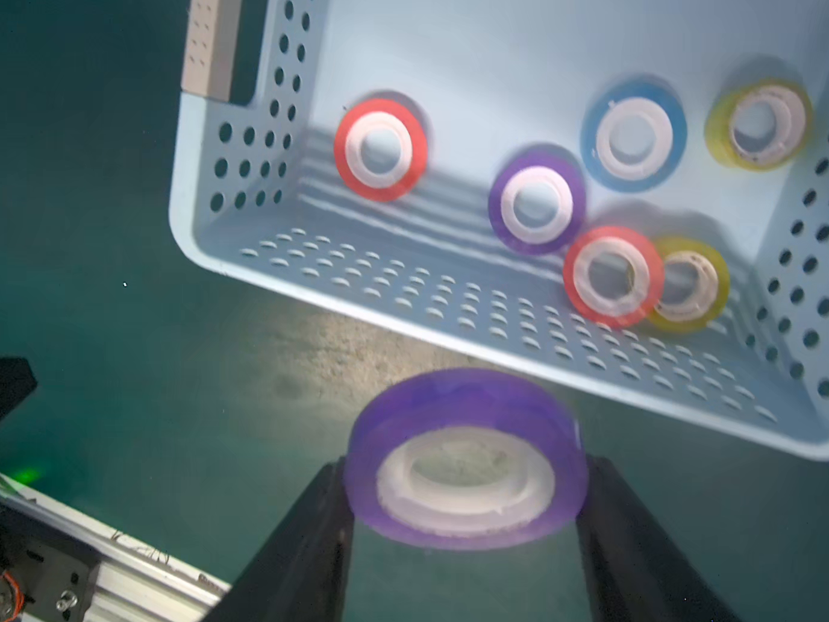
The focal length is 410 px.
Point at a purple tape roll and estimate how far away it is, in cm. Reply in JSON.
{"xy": [484, 408], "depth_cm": 7.4}
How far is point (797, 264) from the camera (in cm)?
20.0
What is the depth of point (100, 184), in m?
0.26
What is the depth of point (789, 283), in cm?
20.2
